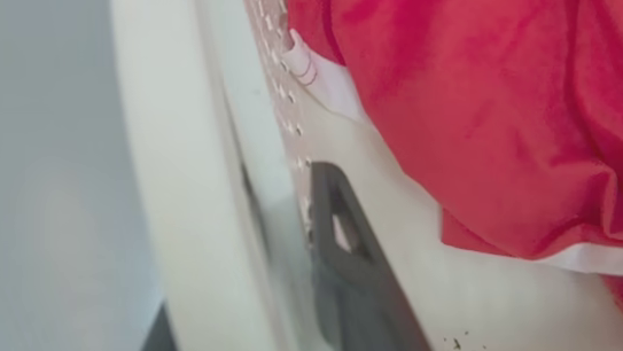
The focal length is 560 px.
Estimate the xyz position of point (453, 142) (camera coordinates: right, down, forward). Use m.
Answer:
(0.050, -0.012, 0.195)

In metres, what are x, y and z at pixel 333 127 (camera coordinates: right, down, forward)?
(0.009, -0.018, 0.211)

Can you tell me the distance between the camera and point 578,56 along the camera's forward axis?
18.9 centimetres

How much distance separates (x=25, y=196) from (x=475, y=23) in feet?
1.050

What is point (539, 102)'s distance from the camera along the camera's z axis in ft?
0.644

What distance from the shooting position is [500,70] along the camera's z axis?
7.62 inches

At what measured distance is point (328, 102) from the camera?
0.668 ft

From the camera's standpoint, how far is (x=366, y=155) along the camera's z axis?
8.34 inches

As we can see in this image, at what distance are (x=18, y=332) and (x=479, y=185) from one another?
329 millimetres

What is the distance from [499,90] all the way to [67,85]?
299 mm

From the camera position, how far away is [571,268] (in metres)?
0.198

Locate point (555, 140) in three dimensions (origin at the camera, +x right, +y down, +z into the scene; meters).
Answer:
(0.086, -0.013, 0.197)

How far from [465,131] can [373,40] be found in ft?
0.148

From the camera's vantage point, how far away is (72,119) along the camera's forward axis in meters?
0.378

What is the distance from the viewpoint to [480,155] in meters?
0.196

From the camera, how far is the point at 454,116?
0.635 ft
